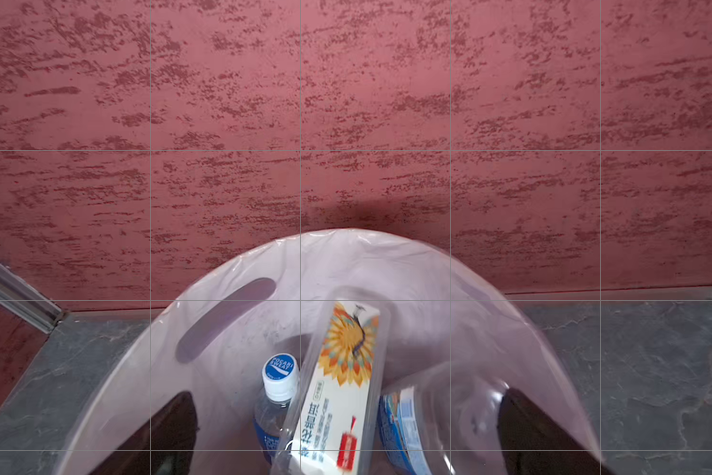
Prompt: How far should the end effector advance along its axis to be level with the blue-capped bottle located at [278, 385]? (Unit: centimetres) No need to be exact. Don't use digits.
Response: Twelve centimetres.

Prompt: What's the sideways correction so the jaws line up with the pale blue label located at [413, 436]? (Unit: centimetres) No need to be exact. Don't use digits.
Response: Five centimetres right.

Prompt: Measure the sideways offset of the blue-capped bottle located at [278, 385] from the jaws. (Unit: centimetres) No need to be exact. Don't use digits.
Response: Five centimetres left.

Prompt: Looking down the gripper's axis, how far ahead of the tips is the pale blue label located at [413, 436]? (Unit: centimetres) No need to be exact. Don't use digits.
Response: Seven centimetres.

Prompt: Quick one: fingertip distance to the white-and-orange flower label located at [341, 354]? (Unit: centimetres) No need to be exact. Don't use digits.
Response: Sixteen centimetres.

